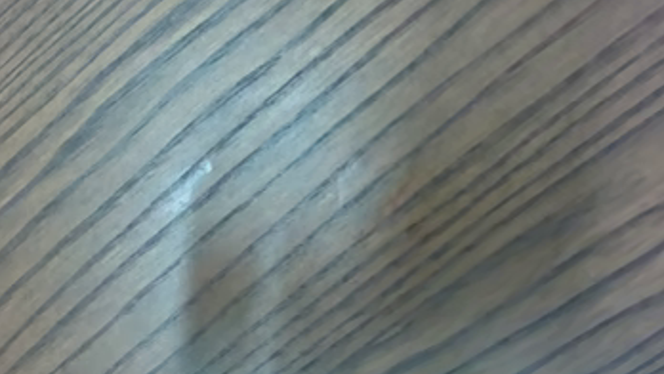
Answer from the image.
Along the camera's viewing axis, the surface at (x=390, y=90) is 186 mm out.
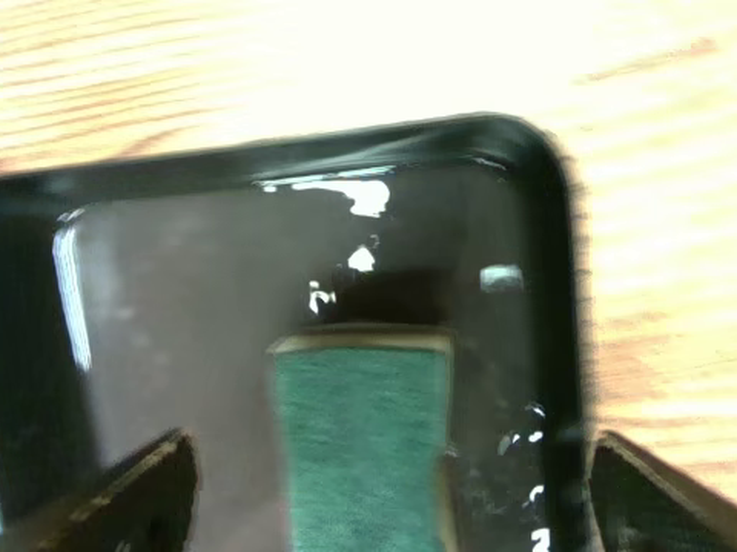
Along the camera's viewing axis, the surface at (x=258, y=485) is 196 mm out.
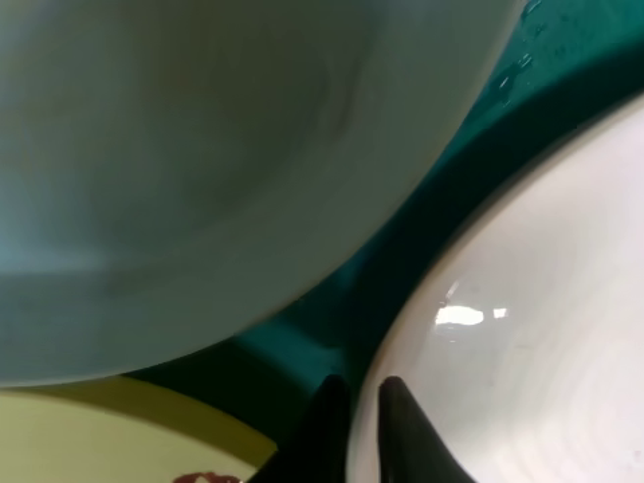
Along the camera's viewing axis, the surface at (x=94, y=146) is 88 mm out.
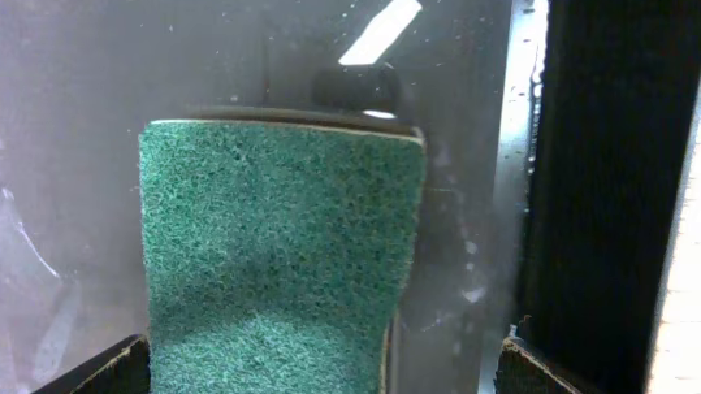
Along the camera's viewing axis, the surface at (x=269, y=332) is 86 mm out.
